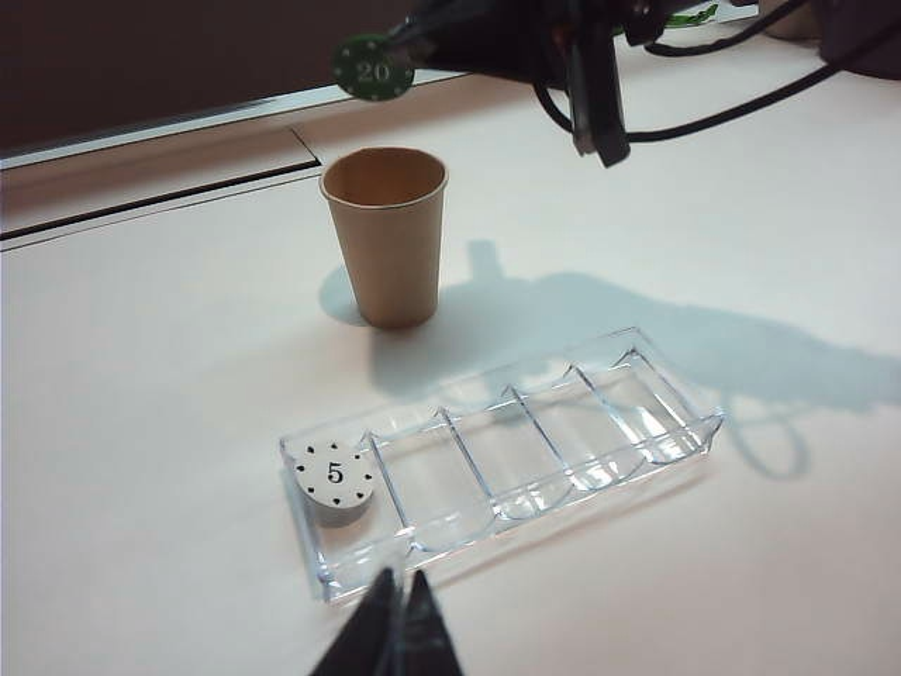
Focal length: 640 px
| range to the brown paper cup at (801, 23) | 81.4 cm |
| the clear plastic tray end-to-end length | 22.1 cm |
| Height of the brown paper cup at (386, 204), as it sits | 9.1 cm |
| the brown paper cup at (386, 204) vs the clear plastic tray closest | the clear plastic tray |
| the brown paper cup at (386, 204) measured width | 5.9 cm |
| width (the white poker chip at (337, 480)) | 3.6 cm |
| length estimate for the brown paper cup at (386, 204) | 11.1 cm |
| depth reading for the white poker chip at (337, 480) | 30.6 cm |
